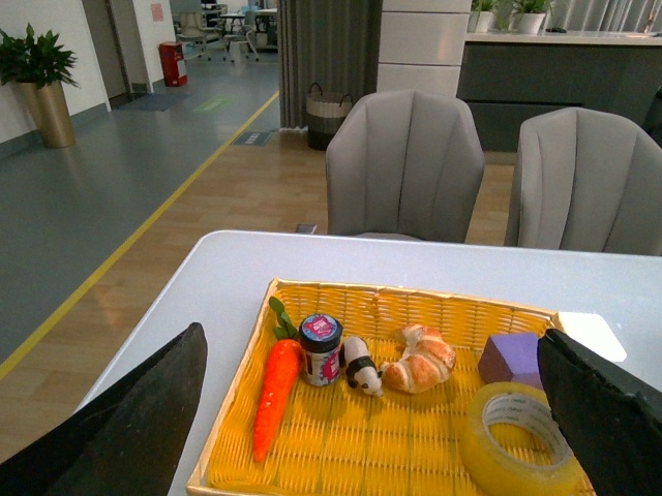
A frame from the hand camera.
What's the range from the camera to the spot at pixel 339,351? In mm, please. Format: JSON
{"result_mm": 509}
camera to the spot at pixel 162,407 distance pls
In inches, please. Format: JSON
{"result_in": 3}
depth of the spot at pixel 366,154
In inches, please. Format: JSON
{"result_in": 42}
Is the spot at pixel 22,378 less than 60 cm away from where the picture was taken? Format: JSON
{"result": false}
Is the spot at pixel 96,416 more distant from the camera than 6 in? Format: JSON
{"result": false}
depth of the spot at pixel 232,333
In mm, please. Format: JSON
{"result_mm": 592}
